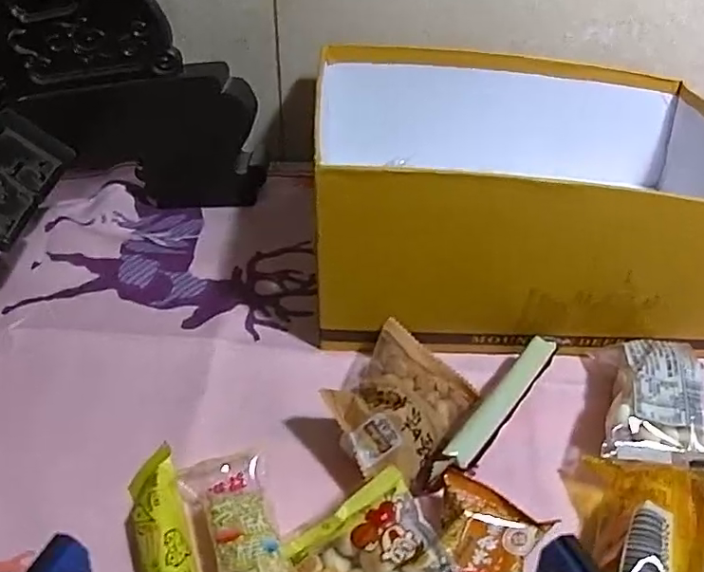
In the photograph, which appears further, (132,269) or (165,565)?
(132,269)

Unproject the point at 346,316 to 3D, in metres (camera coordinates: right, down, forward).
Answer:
(-0.003, 0.017, 0.325)

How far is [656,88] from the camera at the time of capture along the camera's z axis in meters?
0.450

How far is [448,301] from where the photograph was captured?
31.6cm

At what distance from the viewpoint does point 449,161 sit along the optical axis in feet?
1.662

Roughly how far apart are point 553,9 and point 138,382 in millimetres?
439

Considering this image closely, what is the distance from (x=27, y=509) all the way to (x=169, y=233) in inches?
9.58

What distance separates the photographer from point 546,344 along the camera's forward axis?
31.5 centimetres

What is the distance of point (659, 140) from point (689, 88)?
0.213 feet

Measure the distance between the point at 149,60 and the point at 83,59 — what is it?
0.052m

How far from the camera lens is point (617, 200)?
0.271 metres

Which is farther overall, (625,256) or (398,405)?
(625,256)

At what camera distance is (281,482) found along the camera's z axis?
271mm

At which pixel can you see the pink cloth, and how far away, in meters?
[83, 379], 0.318 meters

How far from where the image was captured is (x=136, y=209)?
46.4 cm

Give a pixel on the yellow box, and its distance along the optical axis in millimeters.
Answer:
(558, 256), 295 millimeters

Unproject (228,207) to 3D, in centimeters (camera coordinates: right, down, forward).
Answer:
(-10.0, -6.6, 47.1)

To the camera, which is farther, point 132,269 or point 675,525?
point 132,269

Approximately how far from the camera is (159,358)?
0.333 m
